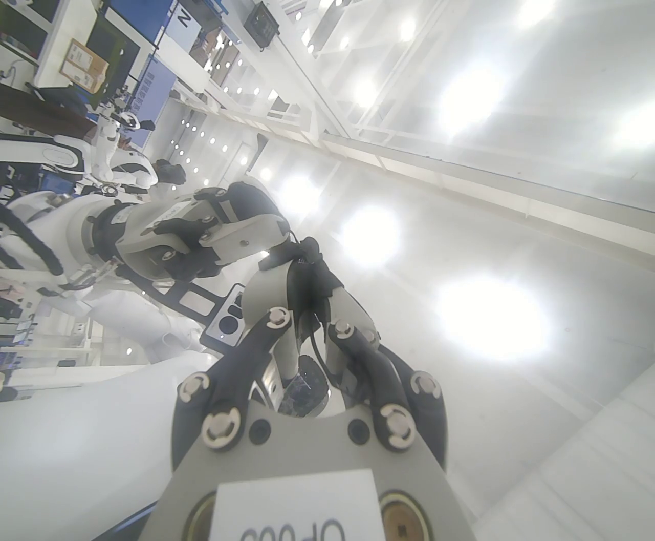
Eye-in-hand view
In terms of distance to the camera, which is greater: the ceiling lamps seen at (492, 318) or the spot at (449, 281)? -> the spot at (449, 281)
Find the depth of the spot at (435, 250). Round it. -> 247 centimeters
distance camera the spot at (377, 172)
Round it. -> 320 centimeters
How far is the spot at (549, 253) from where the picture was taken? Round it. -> 190 centimeters
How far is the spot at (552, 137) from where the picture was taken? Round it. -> 206 centimeters
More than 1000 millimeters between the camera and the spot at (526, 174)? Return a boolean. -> true
